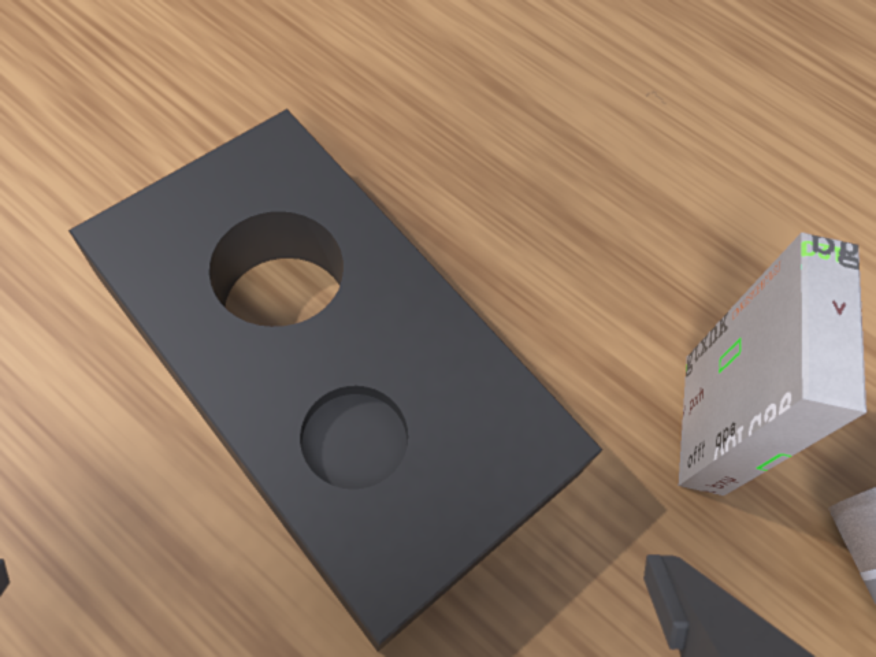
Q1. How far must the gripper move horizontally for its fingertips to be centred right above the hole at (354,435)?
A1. 3.4 cm

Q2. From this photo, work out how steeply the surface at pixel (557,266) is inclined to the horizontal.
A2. 0 degrees

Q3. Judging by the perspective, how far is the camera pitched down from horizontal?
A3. 64 degrees

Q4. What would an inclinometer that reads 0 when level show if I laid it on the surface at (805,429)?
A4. 90 degrees

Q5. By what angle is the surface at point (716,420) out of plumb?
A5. 0 degrees

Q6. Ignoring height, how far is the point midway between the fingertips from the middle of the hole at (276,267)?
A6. 7.7 cm

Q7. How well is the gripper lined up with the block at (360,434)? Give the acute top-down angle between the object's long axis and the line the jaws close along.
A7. 50 degrees

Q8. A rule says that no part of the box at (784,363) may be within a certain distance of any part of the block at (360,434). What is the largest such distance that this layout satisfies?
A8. 2.5 cm

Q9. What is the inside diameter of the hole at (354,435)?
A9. 2.3 cm

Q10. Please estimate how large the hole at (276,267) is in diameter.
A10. 3.1 cm

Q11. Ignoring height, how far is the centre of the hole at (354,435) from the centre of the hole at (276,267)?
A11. 4.6 cm

